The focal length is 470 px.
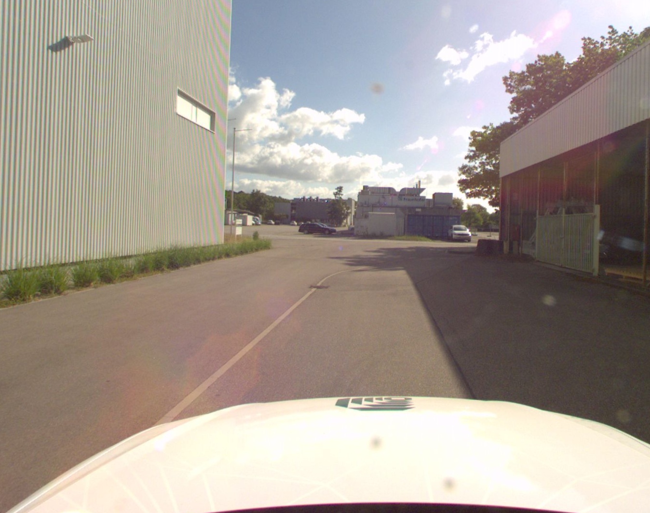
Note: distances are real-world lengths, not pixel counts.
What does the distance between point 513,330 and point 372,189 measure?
2075 inches

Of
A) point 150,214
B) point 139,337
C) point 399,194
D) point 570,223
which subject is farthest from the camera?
point 399,194

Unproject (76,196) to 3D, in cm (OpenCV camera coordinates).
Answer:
(-672, -168, 1346)

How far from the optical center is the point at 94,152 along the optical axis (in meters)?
14.1

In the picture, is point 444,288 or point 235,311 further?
point 444,288

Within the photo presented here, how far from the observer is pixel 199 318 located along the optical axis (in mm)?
7921

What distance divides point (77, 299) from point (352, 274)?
7.70m

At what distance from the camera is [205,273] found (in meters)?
13.8

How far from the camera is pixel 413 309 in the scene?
28.0ft

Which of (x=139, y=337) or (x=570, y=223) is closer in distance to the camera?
(x=139, y=337)

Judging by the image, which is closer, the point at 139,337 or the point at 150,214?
the point at 139,337

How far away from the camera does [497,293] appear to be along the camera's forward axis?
399 inches

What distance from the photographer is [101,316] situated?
25.7 ft

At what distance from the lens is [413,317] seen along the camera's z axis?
7725 millimetres

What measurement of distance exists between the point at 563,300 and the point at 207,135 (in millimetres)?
17971

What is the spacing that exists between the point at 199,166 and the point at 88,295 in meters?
13.0

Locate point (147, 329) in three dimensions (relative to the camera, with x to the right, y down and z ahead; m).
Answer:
(-2.48, 1.01, 7.07)

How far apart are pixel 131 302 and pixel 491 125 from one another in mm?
30744

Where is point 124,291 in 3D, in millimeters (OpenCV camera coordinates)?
(-4091, 687, 10256)

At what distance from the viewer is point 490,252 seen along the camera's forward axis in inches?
891

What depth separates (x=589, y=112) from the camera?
41.2ft

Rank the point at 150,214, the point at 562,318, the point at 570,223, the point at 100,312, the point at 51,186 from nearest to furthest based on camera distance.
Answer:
the point at 562,318 → the point at 100,312 → the point at 51,186 → the point at 570,223 → the point at 150,214

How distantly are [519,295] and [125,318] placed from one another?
755 cm
